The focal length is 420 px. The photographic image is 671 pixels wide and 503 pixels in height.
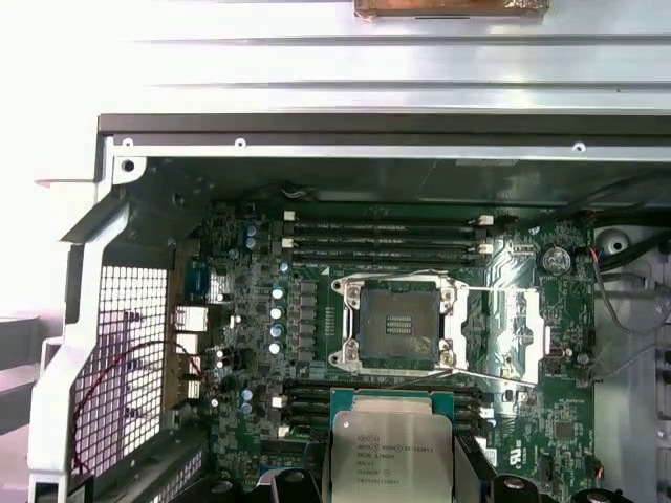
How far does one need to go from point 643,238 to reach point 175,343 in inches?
14.21

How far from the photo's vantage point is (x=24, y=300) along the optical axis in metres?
0.35

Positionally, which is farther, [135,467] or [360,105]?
[360,105]

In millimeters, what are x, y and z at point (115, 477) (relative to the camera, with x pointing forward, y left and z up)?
(230, 123, -124)

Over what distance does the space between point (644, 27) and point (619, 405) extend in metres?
0.29

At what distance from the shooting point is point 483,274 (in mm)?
307

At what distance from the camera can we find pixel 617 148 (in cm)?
16.4

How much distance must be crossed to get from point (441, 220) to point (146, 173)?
0.21 metres

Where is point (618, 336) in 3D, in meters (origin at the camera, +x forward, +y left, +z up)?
(0.312, -0.215, -0.061)

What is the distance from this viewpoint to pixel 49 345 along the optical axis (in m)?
0.30

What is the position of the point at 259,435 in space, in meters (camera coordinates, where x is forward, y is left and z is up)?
(0.313, 0.058, -0.136)

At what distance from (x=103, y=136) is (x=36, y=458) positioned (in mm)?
139

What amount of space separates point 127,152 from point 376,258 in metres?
0.19

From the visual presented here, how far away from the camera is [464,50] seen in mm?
334

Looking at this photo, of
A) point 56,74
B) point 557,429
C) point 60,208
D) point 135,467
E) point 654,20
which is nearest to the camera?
point 60,208

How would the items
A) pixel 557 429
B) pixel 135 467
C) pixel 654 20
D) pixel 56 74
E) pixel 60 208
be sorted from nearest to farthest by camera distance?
1. pixel 60 208
2. pixel 135 467
3. pixel 557 429
4. pixel 654 20
5. pixel 56 74

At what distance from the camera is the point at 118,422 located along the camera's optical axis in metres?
0.23

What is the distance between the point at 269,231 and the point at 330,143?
15.9 centimetres

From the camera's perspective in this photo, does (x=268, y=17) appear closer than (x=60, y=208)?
No

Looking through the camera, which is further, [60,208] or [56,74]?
[56,74]

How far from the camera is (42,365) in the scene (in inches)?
12.04

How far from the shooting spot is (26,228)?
0.36 meters

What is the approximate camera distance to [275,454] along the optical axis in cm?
31.0
